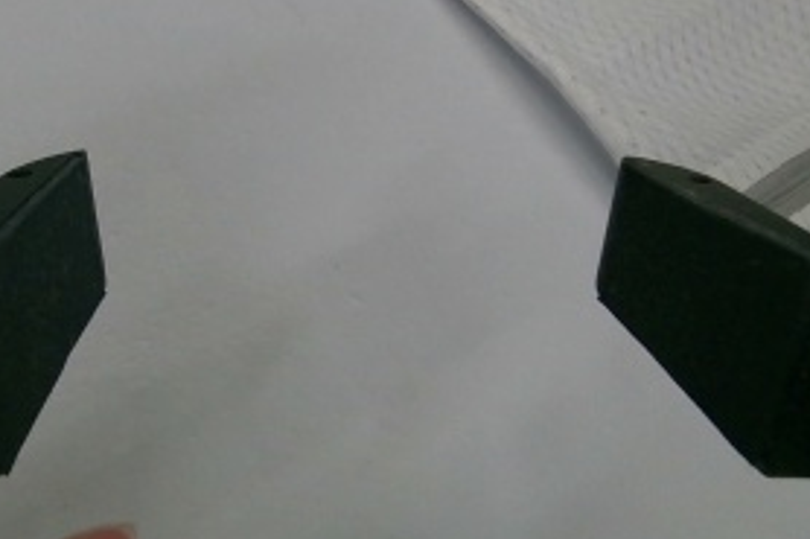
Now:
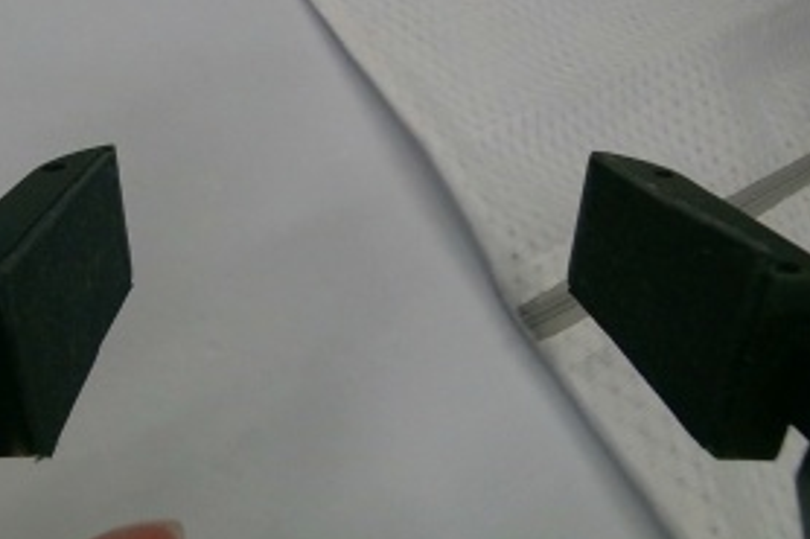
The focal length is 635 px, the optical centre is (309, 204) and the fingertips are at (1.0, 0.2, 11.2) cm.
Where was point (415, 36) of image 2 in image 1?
out of view
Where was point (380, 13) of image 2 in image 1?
out of view
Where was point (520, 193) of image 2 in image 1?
[658, 117]
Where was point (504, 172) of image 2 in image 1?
[634, 97]
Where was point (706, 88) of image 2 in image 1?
out of view
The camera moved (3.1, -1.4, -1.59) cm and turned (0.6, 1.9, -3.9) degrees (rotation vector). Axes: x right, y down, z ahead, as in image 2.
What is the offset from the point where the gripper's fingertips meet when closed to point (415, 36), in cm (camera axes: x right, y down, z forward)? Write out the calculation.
Match in image 1: out of view, so can't triangulate
Depth by eye ~ 24.9 cm
Right of the camera = (x - centre x) * depth / focal length = (415 - 309) * 24.9 / 635 = 4.2 cm
Down from the camera = (y - centre y) * depth / focal length = (36 - 204) * 24.9 / 635 = -6.6 cm
From the fingertips = (right, down, depth) - fingertips = (4.2, -6.6, 24.9) - (1.0, 0.2, 11.2) = (3.2, -6.8, 13.7) cm
Between the fingers? no
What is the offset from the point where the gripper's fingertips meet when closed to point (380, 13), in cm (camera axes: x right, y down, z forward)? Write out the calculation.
Match in image 1: out of view, so can't triangulate
Depth by eye ~ 25.2 cm
Right of the camera = (x - centre x) * depth / focal length = (380 - 309) * 25.2 / 635 = 2.8 cm
Down from the camera = (y - centre y) * depth / focal length = (13 - 204) * 25.2 / 635 = -7.6 cm
From the fingertips = (right, down, depth) - fingertips = (2.8, -7.6, 25.2) - (1.0, 0.2, 11.2) = (1.8, -7.8, 14.0) cm
Between the fingers? no
